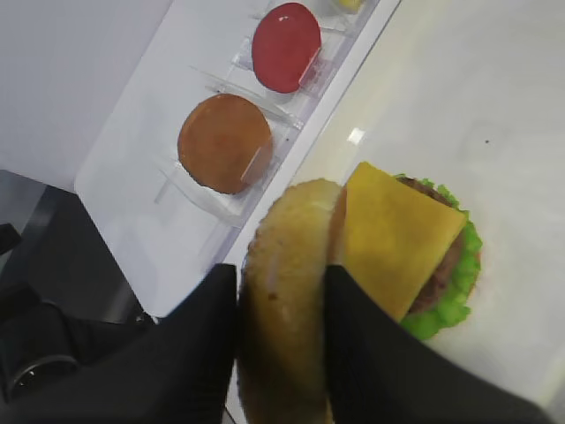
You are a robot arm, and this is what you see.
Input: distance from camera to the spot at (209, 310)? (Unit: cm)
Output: 9.0 centimeters
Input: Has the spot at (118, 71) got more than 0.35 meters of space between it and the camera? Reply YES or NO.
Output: YES
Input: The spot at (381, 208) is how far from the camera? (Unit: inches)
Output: 11.4 inches
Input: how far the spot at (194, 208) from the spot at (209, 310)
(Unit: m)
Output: 0.438 meters
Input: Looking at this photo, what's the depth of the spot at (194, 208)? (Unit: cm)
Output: 51.8 centimeters
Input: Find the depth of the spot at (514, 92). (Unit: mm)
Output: 310 millimeters
